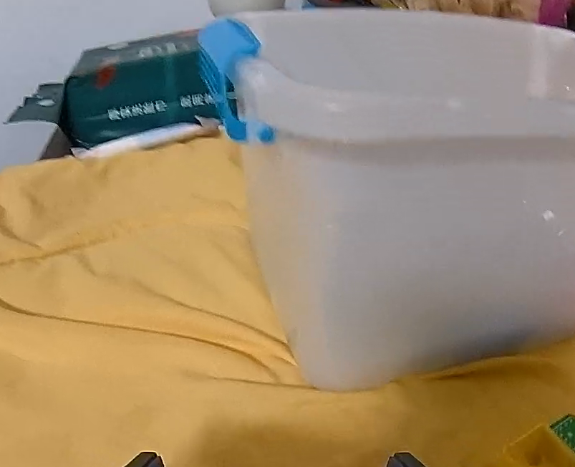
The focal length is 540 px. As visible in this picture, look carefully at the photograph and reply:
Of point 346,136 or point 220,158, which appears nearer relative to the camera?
point 346,136

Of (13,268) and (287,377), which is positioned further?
(13,268)

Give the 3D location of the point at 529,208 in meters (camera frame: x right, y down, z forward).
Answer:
(0.094, -0.013, 0.195)

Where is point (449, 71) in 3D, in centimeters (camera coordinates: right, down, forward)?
(10.7, -11.1, 33.6)

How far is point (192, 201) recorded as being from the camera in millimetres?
370

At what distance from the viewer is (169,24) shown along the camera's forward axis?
2.258 feet

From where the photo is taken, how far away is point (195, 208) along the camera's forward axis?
36.3cm

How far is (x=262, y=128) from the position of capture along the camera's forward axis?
0.183 m

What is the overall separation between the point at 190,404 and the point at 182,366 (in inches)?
0.95

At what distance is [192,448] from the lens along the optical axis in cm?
20.3

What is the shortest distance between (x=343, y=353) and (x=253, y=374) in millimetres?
46

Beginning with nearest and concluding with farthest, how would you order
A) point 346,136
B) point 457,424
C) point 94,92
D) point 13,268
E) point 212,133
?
1. point 346,136
2. point 457,424
3. point 13,268
4. point 212,133
5. point 94,92

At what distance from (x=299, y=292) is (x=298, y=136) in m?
0.080

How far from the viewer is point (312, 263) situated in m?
0.200

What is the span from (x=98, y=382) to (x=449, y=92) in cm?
28.1

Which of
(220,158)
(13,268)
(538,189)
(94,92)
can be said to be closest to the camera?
(538,189)

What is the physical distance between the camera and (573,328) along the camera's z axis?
0.257 meters

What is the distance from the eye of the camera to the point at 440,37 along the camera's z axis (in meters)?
0.324

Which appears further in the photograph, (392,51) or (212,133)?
(212,133)

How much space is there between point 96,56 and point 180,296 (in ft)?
1.468

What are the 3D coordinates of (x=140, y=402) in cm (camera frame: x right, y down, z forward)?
(-6.6, 7.4, 22.3)

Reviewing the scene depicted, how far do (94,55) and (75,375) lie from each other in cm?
49.4

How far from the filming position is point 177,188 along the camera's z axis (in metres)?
0.387
